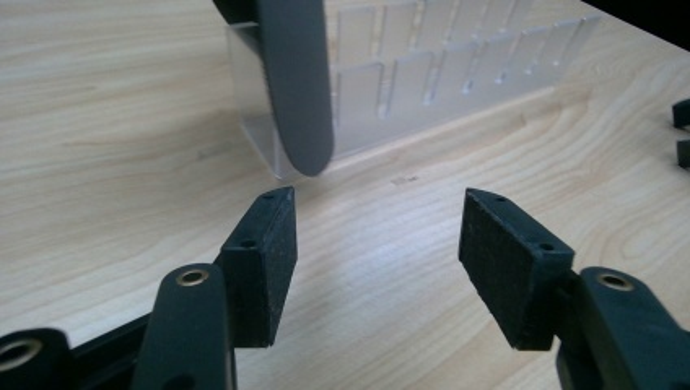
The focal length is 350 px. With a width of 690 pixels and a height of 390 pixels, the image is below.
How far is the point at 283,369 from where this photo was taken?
15.2 centimetres

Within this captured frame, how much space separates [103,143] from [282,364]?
0.179 m

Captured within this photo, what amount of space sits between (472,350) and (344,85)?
15.2 cm

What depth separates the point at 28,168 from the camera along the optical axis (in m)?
0.202

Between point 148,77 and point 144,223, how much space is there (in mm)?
141

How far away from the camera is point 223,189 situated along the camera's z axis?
210 mm

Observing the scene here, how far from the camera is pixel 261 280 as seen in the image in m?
0.072

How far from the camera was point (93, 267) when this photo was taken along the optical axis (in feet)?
0.557

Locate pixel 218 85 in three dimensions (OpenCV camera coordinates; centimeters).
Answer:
(-10.0, -8.7, 27.4)

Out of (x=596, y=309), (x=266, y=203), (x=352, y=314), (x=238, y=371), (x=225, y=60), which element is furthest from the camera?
(x=225, y=60)

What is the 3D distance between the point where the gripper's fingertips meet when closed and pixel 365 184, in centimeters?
11.6

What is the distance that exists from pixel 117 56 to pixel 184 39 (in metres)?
0.056

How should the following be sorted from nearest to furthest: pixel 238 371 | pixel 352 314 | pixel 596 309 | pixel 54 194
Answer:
1. pixel 596 309
2. pixel 238 371
3. pixel 352 314
4. pixel 54 194

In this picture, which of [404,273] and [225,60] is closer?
[404,273]

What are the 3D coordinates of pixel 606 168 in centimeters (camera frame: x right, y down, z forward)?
(20.0, -2.2, 26.8)

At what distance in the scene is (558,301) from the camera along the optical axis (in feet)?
0.230

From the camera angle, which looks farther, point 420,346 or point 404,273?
point 404,273

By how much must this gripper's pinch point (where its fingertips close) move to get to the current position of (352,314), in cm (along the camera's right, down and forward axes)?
(-0.6, 5.2, 6.0)

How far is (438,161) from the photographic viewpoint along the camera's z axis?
0.250 m

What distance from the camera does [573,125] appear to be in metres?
0.300

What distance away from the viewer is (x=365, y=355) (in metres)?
0.160

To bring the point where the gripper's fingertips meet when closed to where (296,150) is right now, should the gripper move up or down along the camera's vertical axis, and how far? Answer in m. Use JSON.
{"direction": "up", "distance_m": 0.026}

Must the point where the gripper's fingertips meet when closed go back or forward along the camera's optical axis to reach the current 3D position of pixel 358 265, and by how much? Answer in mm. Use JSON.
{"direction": "forward", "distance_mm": 77}

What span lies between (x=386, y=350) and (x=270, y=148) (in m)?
0.131

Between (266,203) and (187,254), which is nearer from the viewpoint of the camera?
(266,203)

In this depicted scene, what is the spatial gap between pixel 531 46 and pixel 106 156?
0.309 m

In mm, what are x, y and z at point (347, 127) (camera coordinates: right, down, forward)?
(1, -44, 223)
